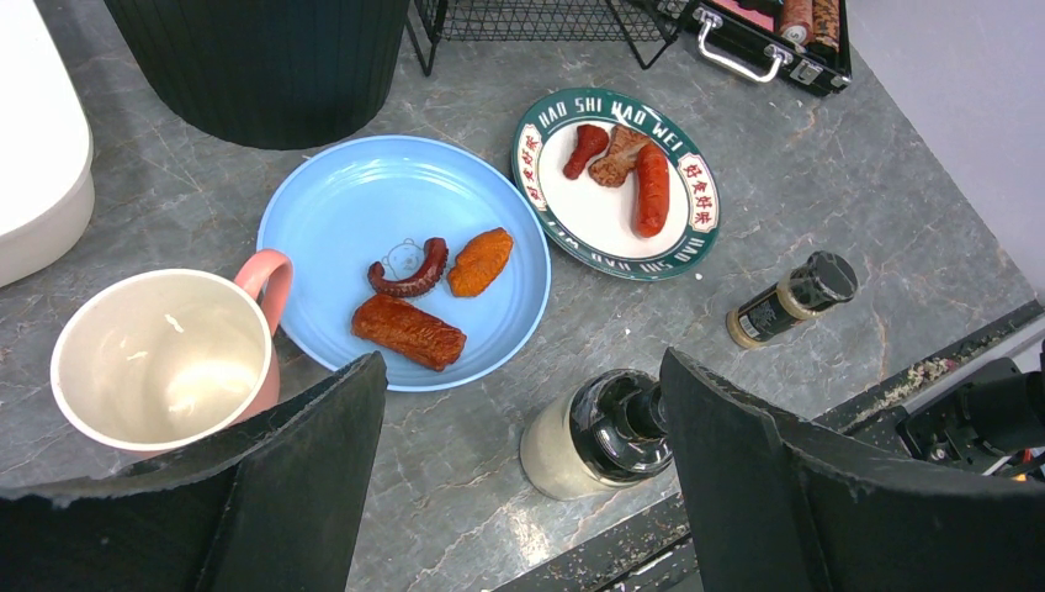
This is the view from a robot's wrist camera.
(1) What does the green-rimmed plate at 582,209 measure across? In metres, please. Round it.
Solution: approx. 0.20 metres
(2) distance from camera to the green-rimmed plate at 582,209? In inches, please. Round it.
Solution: approx. 18 inches
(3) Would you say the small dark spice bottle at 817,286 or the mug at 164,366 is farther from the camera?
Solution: the small dark spice bottle
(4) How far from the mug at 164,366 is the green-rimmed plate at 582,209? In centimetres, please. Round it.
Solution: approx. 32 centimetres
